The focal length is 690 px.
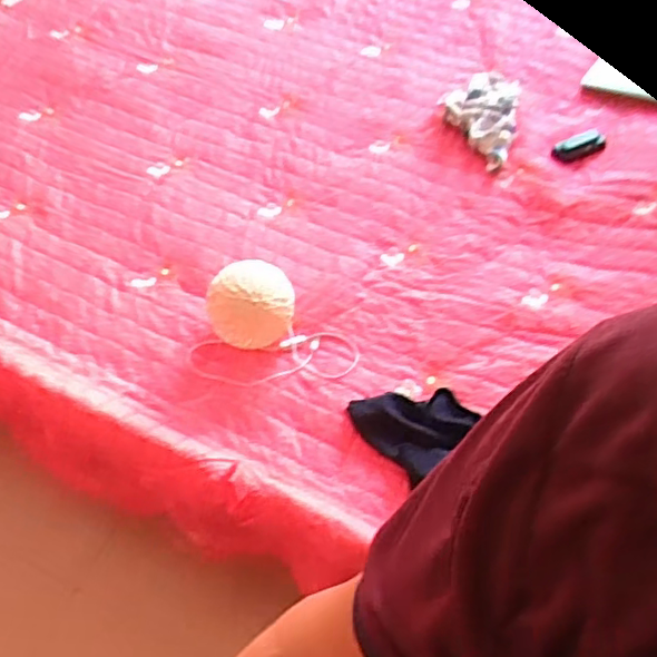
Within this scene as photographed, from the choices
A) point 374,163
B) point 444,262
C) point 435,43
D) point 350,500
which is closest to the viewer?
point 350,500

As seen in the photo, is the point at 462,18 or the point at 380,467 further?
the point at 462,18

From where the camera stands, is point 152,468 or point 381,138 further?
point 381,138

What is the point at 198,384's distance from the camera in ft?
3.793

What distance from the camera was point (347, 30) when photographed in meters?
1.723

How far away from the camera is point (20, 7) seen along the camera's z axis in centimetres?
172.4

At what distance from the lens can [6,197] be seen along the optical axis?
141.5 cm

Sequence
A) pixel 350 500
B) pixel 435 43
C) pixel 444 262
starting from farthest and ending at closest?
1. pixel 435 43
2. pixel 444 262
3. pixel 350 500

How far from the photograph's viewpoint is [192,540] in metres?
1.188

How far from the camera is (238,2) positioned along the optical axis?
5.607 ft

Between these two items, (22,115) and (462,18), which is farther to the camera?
(462,18)

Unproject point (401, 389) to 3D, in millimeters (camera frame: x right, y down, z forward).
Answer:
(119, 99, 1129)

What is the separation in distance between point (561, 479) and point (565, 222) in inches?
44.98

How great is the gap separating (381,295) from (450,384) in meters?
0.215

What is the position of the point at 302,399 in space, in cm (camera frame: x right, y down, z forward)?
(-4.3, 11.5, 112.4)

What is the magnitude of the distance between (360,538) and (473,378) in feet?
1.076

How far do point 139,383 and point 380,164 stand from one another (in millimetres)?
660

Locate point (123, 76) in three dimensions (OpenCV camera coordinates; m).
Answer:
(-0.477, -0.586, 1.607)

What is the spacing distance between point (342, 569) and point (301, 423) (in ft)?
0.776

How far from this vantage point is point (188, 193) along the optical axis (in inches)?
54.87

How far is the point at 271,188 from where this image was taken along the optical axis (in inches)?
55.57

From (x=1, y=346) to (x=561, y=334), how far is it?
93.7 cm

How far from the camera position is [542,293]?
47.97 inches
